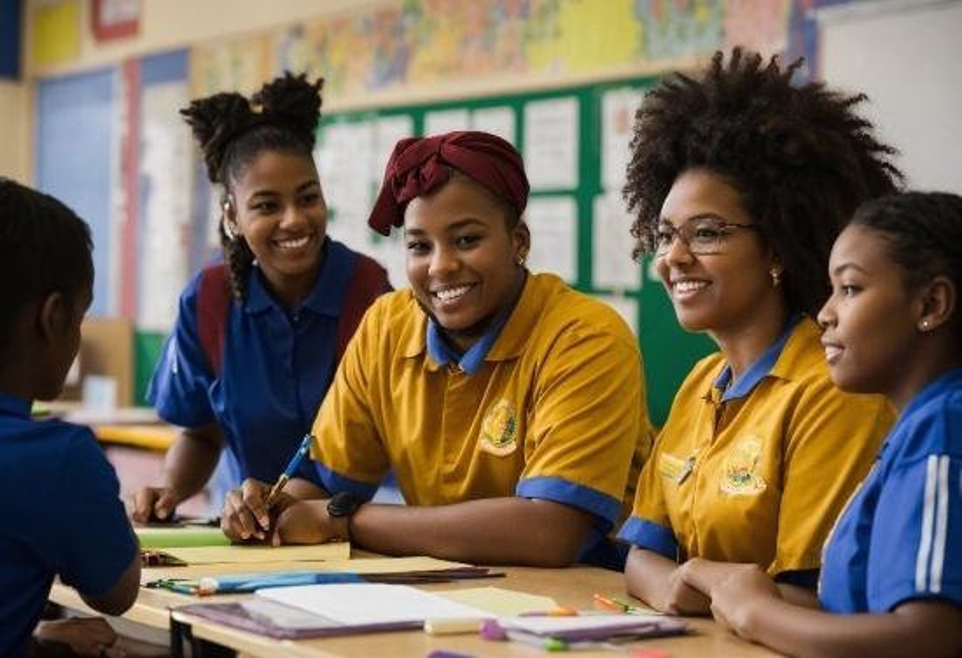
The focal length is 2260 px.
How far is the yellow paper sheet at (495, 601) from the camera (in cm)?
309.3
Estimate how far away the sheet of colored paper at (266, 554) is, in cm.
345.1
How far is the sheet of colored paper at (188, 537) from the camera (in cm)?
357.3
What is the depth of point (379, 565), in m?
3.355
